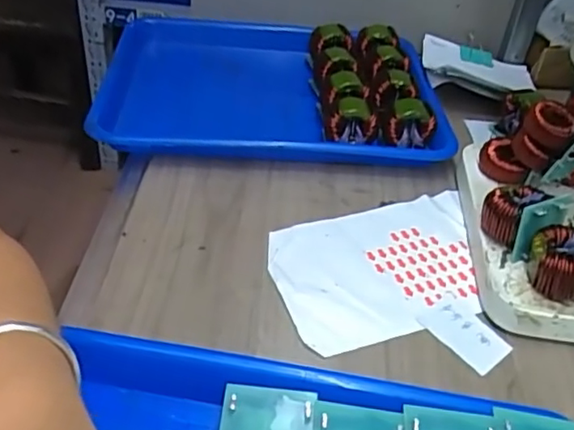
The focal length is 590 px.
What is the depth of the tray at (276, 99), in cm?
60.1
